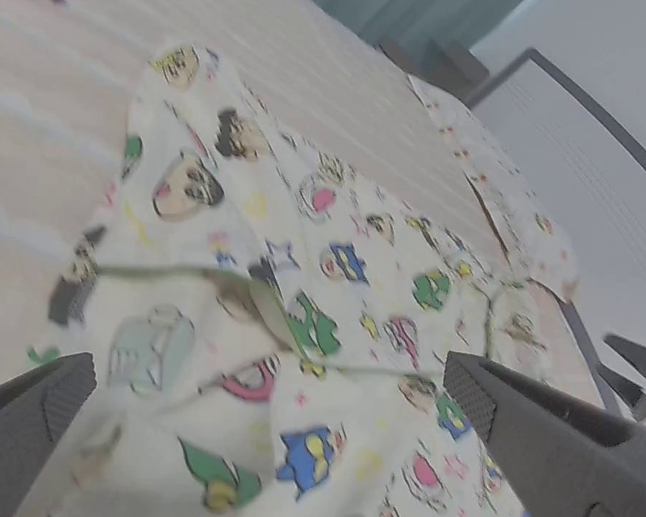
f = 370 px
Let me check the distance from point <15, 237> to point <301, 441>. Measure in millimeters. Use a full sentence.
The 3D distance between point <15, 237> and point <301, 441> comes to 178 millimeters.
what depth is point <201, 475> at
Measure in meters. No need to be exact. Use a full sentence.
The distance from the camera to point <201, 475> is 0.15 meters.
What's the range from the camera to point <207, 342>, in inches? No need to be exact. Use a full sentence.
Seen from the camera, point <207, 342> lies at a depth of 7 inches.
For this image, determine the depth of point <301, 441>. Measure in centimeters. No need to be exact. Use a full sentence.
Relative to the camera, point <301, 441> sits at a depth of 20 centimeters.
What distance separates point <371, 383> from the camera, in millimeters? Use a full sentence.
Looking through the camera, point <371, 383> is about 265 millimeters away.
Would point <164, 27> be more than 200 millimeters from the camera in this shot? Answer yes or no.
yes
